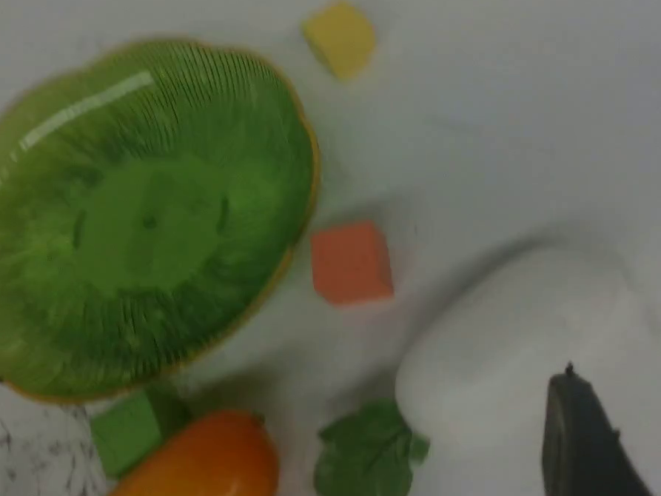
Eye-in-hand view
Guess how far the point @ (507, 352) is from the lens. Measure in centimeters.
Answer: 30.2
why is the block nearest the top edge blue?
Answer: It isn't, that block is yellow.
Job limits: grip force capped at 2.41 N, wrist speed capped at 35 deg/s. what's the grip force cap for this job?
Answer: Grip force is capped at 2.41 N.
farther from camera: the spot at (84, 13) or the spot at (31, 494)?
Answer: spot at (84, 13)
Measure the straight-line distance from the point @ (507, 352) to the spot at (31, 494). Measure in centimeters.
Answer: 28.3
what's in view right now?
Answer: A green dish, yellow, red and green blocks, a rounded orange item, a leafy green piece, a smooth white oblong object and a dark gripper tip on a pale surface.
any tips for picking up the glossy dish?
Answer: Grip it gently at the rim and keep it level, since the glossy surface could be slippery and may chip.
